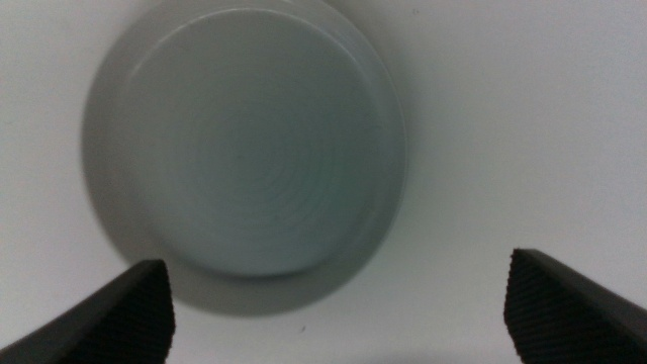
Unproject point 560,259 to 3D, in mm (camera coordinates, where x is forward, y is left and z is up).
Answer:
(265, -136, -45)

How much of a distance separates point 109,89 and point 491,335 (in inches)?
10.57

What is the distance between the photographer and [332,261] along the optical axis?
27.2 cm

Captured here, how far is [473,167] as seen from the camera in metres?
0.26

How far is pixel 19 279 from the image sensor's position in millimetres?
290

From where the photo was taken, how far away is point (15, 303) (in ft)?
0.96

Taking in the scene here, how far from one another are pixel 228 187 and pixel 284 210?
0.04 m

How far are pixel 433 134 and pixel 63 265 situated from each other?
9.38 inches

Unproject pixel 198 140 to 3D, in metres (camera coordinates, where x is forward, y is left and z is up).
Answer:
(0.266, 0.073, 0.024)

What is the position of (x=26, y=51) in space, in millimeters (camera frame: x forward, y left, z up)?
(267, 173, 76)

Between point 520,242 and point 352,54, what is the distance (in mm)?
144

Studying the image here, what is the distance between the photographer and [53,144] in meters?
0.28

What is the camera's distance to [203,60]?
260 mm

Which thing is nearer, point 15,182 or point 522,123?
point 522,123

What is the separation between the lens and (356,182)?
0.863 ft

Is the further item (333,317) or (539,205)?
(333,317)

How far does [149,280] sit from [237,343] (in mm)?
198

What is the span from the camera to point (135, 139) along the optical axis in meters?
0.27

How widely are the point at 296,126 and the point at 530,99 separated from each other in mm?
129

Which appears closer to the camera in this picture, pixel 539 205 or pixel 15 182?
pixel 539 205

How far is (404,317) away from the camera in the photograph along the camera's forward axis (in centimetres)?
27.8
